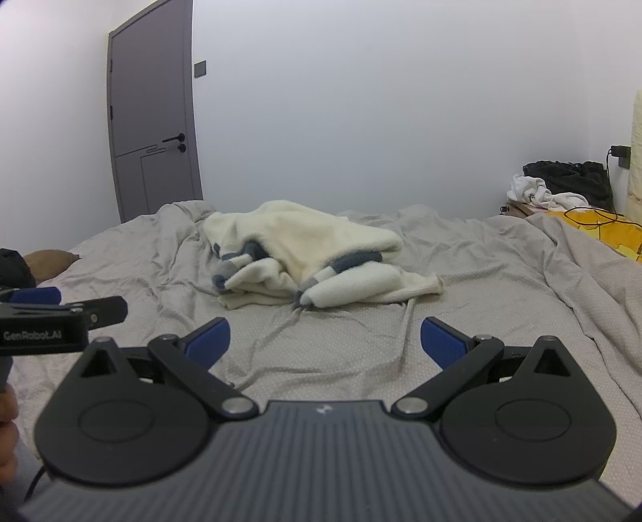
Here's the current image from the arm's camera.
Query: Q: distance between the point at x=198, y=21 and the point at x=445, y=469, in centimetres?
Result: It comes to 201.5 centimetres.
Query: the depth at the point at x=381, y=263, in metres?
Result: About 0.475 metres.
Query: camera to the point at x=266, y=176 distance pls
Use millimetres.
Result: Roughly 1490 millimetres from the viewpoint.
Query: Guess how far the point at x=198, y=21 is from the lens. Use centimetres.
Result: That's 126.6 centimetres.
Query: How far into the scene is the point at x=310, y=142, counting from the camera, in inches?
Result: 53.8 inches from the camera.
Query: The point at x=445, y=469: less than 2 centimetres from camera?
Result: no
